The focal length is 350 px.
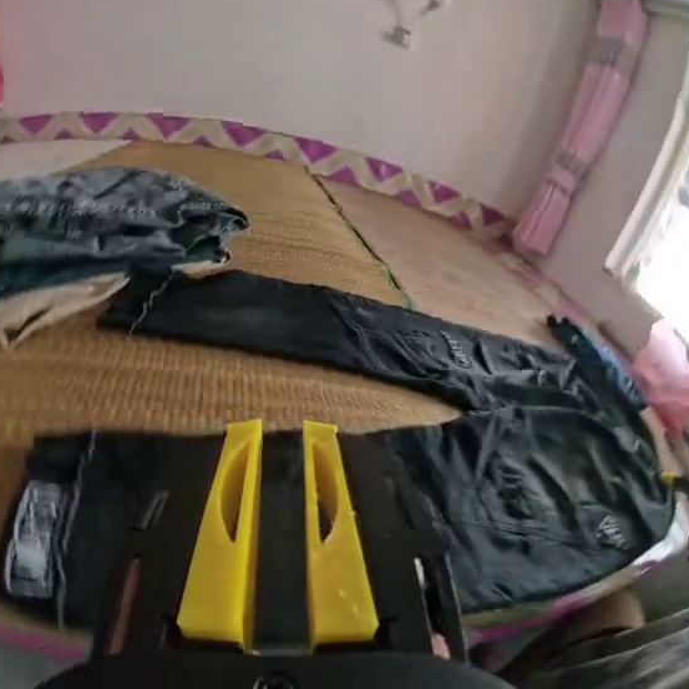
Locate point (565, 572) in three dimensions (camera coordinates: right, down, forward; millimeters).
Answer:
(324, 291, 374)

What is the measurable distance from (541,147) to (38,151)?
11.235ft

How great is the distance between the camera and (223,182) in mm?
1289

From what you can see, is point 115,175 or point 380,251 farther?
point 380,251

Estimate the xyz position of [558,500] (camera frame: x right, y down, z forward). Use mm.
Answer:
(356, 228, 480)

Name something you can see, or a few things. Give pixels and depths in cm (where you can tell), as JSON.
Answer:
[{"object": "black jeans", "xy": [482, 410], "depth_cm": 58.0}, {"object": "pink curtain", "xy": [588, 123]}]

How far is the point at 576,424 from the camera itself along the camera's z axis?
66.5 centimetres

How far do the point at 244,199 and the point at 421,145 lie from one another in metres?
1.803

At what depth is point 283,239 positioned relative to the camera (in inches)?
35.12

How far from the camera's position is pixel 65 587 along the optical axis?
0.492 ft

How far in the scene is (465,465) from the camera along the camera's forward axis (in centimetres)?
44.6

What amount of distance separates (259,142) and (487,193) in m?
1.736

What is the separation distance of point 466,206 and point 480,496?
2.731 meters

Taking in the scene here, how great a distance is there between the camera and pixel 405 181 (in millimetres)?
2501

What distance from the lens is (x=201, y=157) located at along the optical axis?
168.6 cm

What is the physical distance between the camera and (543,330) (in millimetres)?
1232

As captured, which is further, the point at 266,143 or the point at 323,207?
the point at 266,143

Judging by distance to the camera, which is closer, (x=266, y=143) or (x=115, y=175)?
(x=115, y=175)
